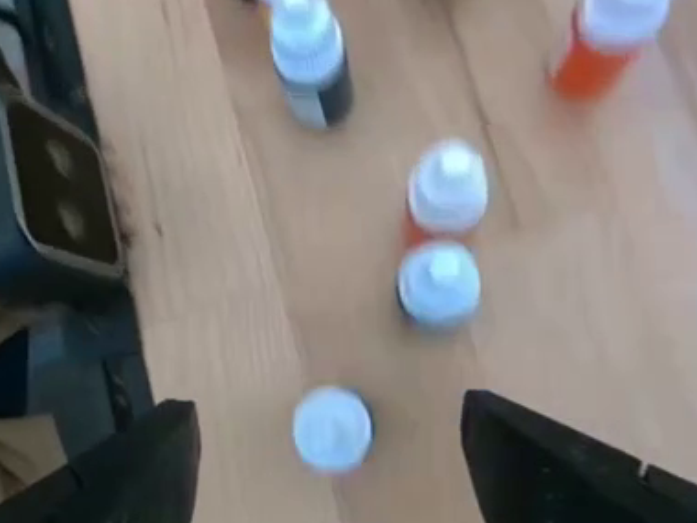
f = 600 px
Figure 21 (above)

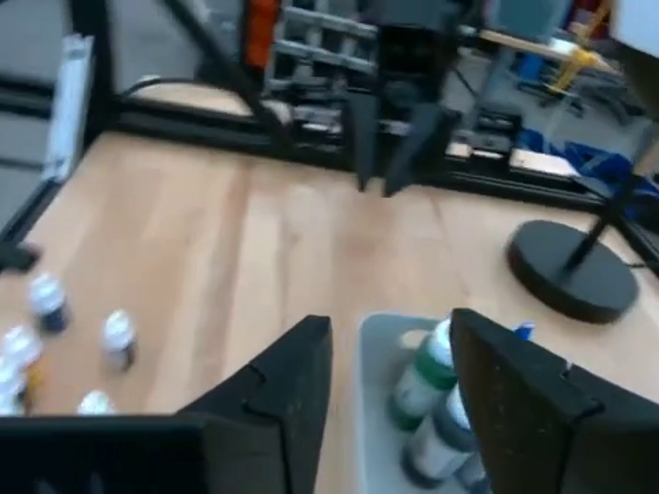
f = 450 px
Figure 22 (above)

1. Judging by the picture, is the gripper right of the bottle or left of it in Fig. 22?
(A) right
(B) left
B
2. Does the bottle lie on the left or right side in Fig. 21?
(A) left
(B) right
B
